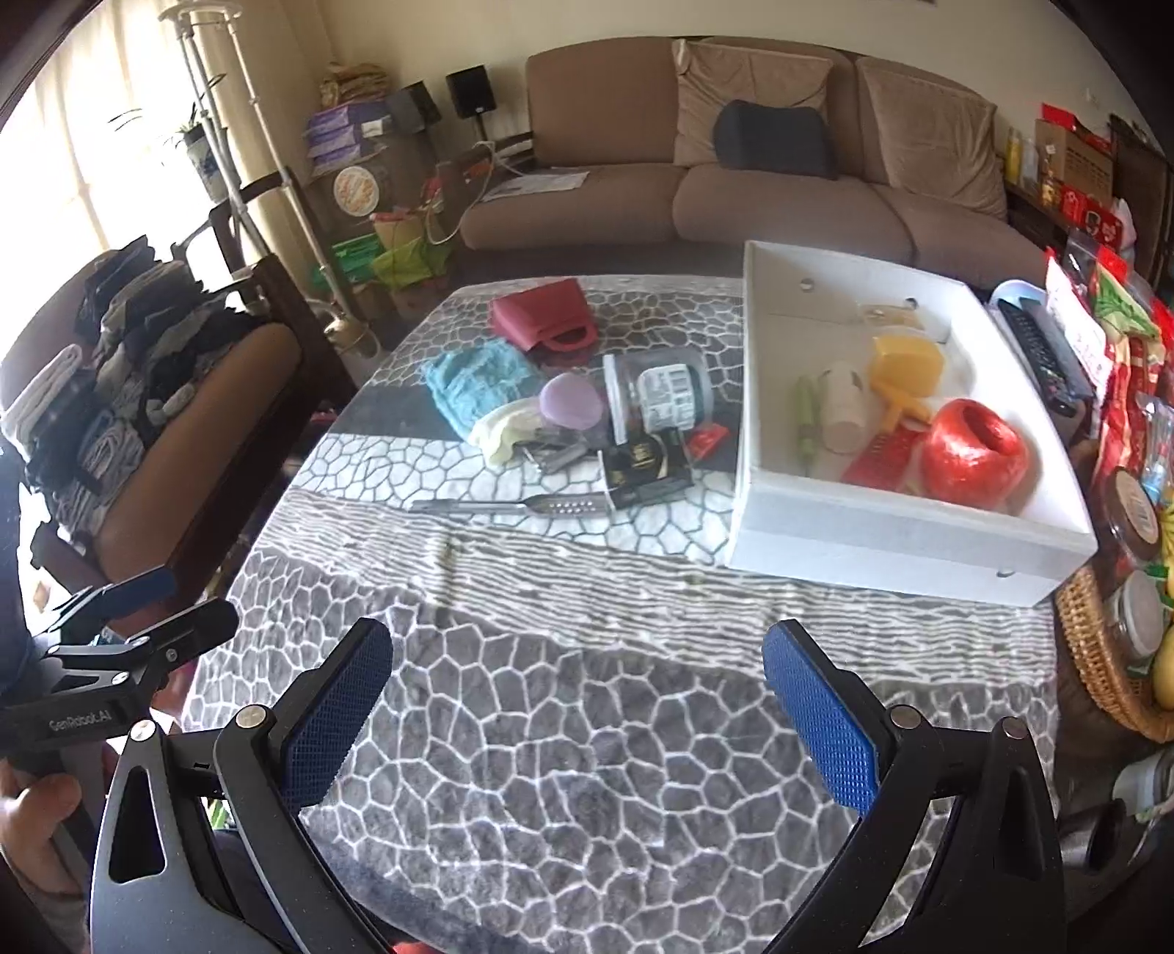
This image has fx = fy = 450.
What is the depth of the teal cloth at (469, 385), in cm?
51.6
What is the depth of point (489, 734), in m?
0.279
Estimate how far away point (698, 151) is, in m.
1.094
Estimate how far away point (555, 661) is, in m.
0.307
